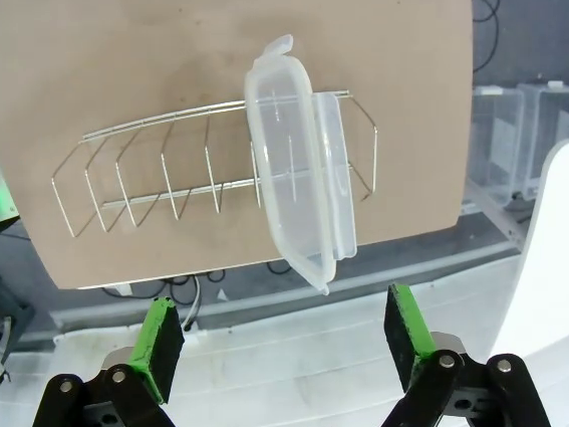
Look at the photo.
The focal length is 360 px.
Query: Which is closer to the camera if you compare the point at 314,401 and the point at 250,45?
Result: point at 250,45
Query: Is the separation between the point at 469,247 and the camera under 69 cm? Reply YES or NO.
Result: NO
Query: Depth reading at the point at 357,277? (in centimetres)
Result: 168.2
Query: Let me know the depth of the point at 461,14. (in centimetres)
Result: 33.4
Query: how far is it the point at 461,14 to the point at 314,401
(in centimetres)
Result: 139.9
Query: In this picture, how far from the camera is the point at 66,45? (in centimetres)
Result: 31.9
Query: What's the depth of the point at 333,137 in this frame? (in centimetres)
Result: 25.6
